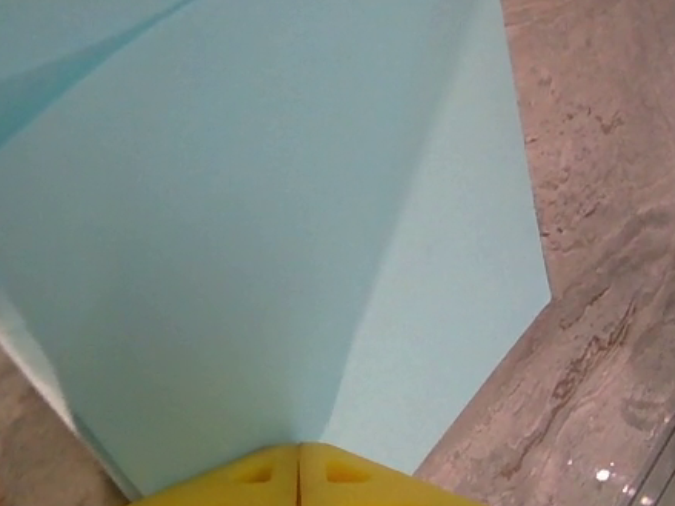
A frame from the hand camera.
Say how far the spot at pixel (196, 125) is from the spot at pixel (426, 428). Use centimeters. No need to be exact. 8 centimeters
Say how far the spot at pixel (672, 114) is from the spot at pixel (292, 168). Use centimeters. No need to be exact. 15 centimeters
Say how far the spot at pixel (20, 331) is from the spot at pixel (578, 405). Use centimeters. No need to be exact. 16 centimeters
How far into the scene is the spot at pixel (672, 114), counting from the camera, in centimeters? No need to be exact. 18 centimeters
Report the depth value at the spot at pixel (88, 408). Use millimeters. 68 millimeters
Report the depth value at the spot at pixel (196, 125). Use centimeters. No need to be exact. 7 centimeters
